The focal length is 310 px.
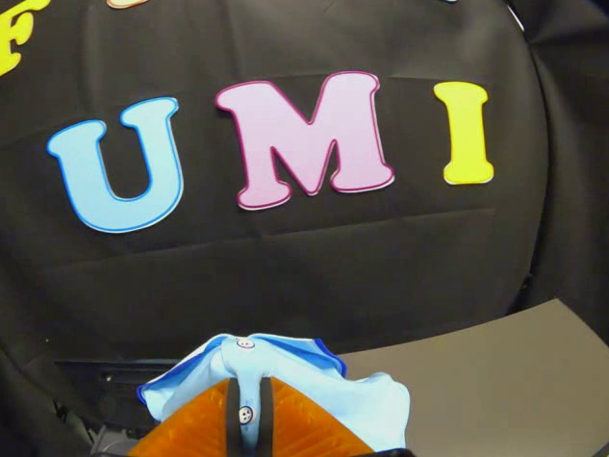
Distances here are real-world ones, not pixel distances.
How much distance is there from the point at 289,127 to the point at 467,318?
832 mm

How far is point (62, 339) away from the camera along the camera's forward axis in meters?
0.693

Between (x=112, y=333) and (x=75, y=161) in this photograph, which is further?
(x=112, y=333)

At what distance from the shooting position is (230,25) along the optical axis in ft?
1.779

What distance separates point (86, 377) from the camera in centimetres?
36.3

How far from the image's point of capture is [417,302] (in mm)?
832

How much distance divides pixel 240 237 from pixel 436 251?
510mm

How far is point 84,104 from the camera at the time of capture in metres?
0.530

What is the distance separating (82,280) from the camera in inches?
25.48

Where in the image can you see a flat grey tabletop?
[525, 390]

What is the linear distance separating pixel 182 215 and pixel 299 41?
1.714ft

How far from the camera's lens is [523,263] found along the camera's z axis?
0.836m

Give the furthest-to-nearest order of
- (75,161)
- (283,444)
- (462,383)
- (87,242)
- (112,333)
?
(112,333) → (87,242) → (75,161) → (462,383) → (283,444)

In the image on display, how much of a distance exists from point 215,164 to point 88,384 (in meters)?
0.557

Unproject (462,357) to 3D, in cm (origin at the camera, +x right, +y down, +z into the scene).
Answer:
(32.2, 27.6, 51.5)

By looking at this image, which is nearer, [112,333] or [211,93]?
[211,93]

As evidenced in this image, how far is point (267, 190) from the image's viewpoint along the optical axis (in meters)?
0.682

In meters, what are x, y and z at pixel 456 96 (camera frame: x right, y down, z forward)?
(0.394, -0.378, 0.661)
